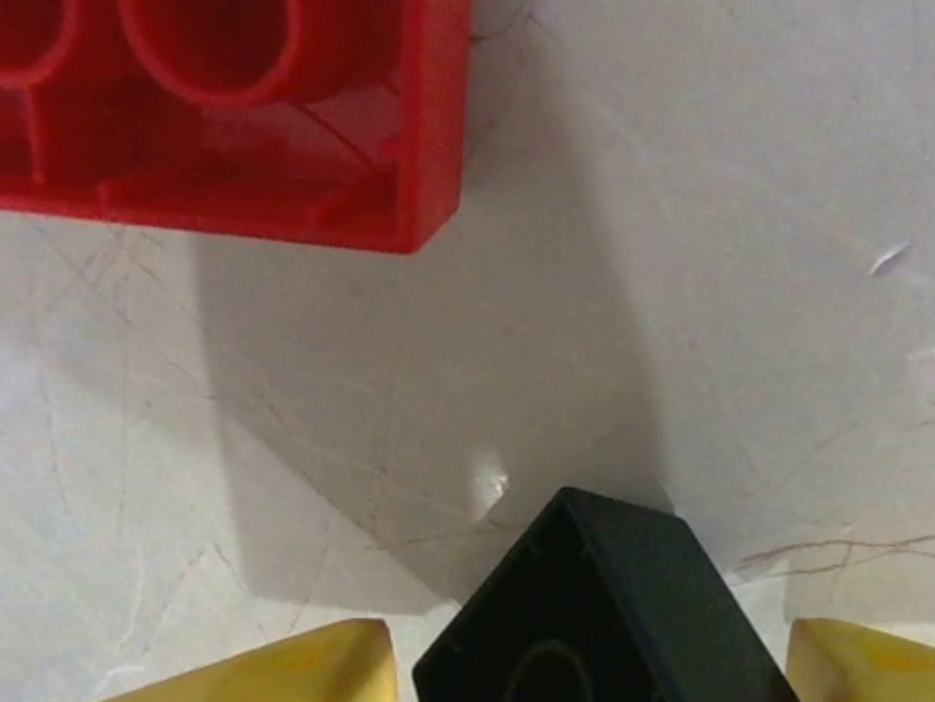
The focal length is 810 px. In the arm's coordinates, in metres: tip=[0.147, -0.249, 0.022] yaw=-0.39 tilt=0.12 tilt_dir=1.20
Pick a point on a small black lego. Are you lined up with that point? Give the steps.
Small black lego: at (625, 674)
Going straight down, the gripper lands at: (588, 662)
Offset right in the image ≈ 0.003 m
Offset up in the image ≈ 0.013 m
Image right, in the arm's axes = (cos(yaw), sin(yaw)) = (cos(-0.39), sin(-0.39)) = (0.925, -0.380)
Image up, in the arm's axes = (-sin(yaw), cos(yaw)) = (0.380, 0.925)
Move = offset right × image right + offset up × image up = 0.003 × (0.925, -0.380) + 0.013 × (0.380, 0.925) = (0.008, 0.011) m
New position = tip + move = (0.147, -0.249) + (0.008, 0.011) = (0.155, -0.238) m
Distance to move = √(0.008² + 0.011²) = 0.014 m
Lined up (within 0.02 m)? 0.014 < 0.02, so yes
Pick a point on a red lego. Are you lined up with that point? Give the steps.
Red lego: at (205, 50)
Going straight down, the gripper lands at: (588, 662)
Offset right in the image ≈ -0.028 m
Offset up in the image ≈ 0.066 m
Image right, in the arm's axes = (cos(yaw), sin(yaw)) = (cos(-0.39), sin(-0.39)) = (0.925, -0.380)
Image up, in the arm's axes = (-sin(yaw), cos(yaw)) = (0.380, 0.925)
Move = offset right × image right + offset up × image up = -0.028 × (0.925, -0.380) + 0.066 × (0.380, 0.925) = (-0.001, 0.072) m
New position = tip + move = (0.147, -0.249) + (-0.001, 0.072) = (0.146, -0.177) m
Distance to move = √((-0.001)² + 0.072²) = 0.072 m
Lined up (within 0.02 m)? 0.072 ≥ 0.02, so no
